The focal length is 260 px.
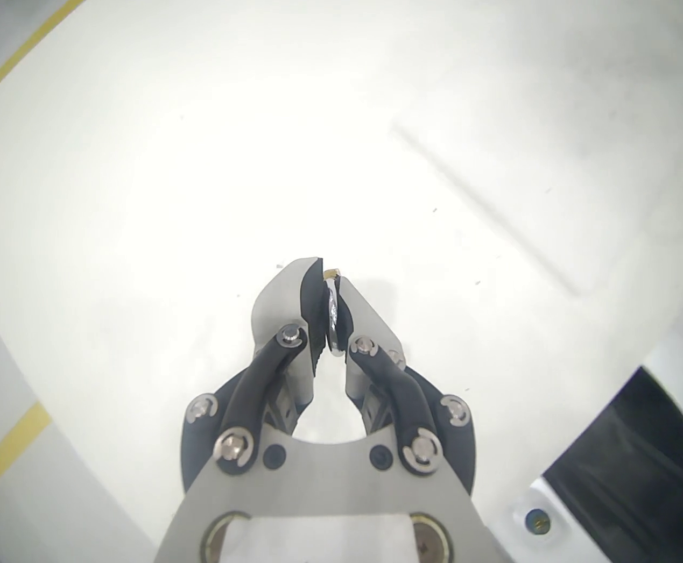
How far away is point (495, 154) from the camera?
197mm

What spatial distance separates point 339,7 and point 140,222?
249mm

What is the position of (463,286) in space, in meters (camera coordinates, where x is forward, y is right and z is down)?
(0.193, 0.090, 0.004)

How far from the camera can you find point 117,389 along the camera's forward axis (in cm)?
18.2

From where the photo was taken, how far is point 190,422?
66 millimetres

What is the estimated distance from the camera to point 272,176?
0.640 feet

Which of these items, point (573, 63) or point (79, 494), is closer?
point (79, 494)

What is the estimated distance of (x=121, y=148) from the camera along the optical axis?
196 millimetres

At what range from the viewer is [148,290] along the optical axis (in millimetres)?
187

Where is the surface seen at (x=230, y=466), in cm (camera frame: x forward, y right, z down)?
(5.6, -2.5, 4.2)

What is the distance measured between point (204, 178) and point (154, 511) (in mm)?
262

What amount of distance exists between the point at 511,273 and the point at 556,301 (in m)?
0.042

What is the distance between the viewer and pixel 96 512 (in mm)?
175

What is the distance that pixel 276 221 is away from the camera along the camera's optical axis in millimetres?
193

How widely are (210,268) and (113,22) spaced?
0.898 ft

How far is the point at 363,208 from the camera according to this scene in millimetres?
195

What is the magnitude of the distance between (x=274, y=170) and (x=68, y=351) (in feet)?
0.715

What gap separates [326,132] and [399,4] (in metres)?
0.138

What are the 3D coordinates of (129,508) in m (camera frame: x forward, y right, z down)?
(0.177, -0.165, 0.178)
